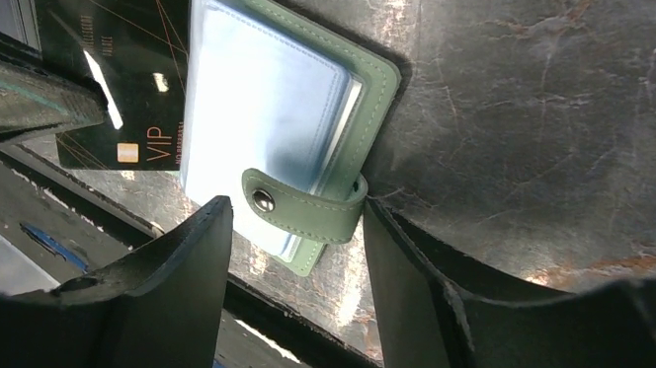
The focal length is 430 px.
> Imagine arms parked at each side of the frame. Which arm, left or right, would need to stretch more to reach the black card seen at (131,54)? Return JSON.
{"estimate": "right"}
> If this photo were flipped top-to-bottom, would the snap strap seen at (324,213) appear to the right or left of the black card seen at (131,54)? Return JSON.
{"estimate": "right"}
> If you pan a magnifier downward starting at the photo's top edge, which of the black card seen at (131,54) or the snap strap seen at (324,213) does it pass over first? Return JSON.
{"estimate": "the black card"}
